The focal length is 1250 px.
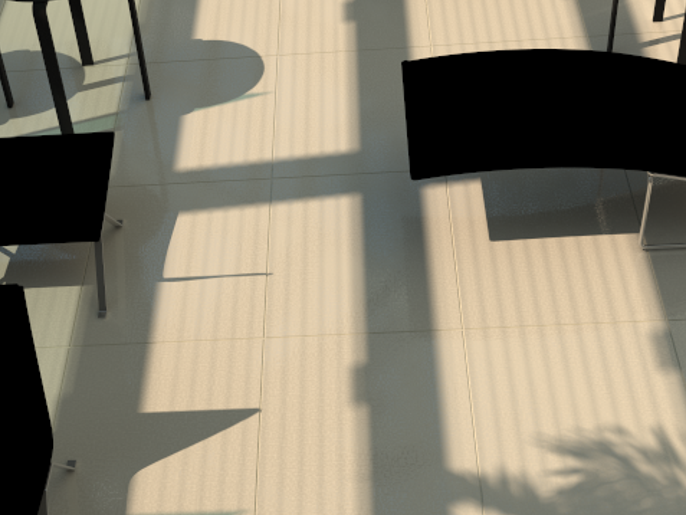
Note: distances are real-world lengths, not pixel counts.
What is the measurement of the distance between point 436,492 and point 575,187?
1962 mm

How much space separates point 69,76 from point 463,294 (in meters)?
2.77

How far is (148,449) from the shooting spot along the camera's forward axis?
4.74m

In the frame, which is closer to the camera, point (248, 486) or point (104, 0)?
point (248, 486)

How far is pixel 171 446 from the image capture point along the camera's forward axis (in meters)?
4.75

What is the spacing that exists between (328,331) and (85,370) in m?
1.02

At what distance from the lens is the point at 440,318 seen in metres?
5.26

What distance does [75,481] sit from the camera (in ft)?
15.2

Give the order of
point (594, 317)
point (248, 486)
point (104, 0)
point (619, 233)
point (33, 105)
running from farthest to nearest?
point (104, 0), point (33, 105), point (619, 233), point (594, 317), point (248, 486)

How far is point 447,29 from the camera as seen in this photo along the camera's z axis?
7.11m

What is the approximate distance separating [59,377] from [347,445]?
49.4 inches

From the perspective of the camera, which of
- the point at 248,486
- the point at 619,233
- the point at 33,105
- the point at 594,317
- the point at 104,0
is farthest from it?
the point at 104,0

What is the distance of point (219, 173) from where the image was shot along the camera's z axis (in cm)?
616

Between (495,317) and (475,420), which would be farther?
(495,317)

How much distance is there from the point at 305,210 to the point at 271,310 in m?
0.70

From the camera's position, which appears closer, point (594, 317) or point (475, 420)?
point (475, 420)

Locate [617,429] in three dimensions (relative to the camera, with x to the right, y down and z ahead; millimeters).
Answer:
(1030, 646, 4717)

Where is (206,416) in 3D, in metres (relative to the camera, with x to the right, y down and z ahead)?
(-0.54, 0.62, 4.87)

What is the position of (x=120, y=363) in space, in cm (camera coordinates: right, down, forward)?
(-92, 43, 513)

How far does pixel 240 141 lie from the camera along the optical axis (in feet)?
20.9

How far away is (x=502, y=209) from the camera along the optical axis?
5.82 meters

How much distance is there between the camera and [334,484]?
15.0 ft

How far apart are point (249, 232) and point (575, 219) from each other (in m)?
1.46
